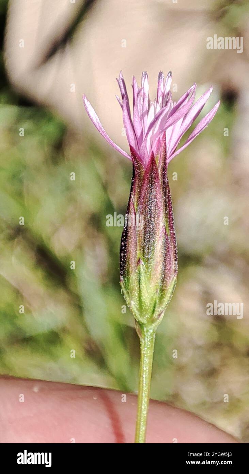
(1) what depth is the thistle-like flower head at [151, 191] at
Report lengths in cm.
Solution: 5.5 centimetres
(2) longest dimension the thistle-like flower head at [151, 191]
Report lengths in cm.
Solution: 2.1 centimetres
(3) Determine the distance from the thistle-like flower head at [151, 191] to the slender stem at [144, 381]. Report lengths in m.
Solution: 0.016 metres
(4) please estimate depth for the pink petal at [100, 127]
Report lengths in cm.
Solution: 5.8 centimetres
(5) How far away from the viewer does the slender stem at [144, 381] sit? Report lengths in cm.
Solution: 5.5 centimetres
